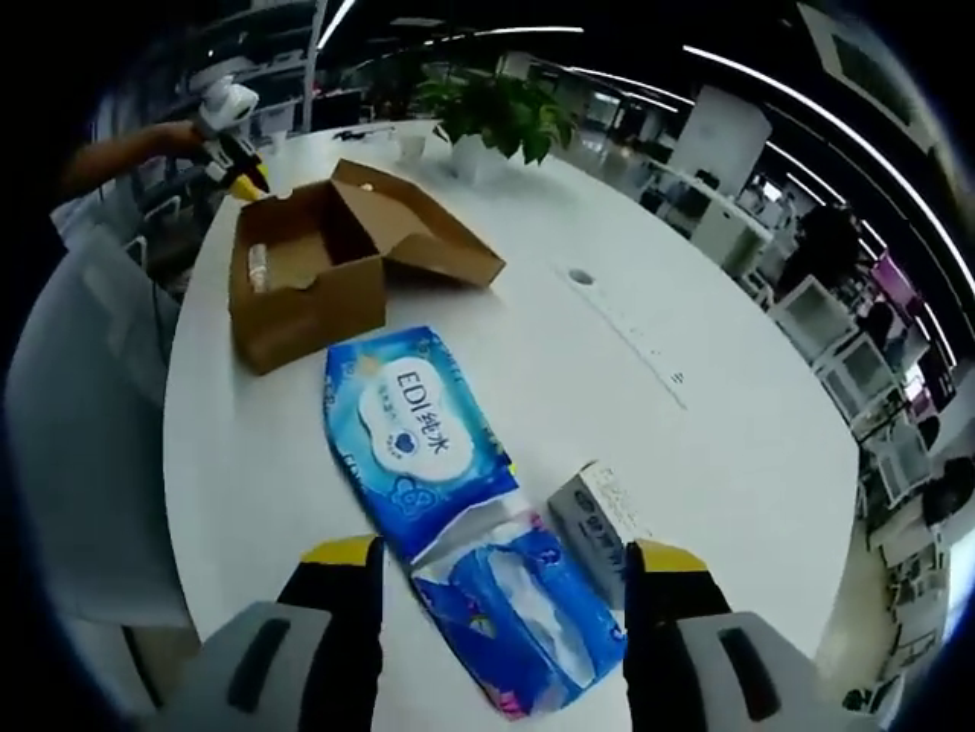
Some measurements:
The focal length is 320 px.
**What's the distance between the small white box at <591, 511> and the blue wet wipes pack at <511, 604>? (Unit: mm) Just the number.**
86

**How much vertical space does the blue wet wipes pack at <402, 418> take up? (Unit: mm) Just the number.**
42

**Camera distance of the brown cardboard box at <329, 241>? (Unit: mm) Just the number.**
404

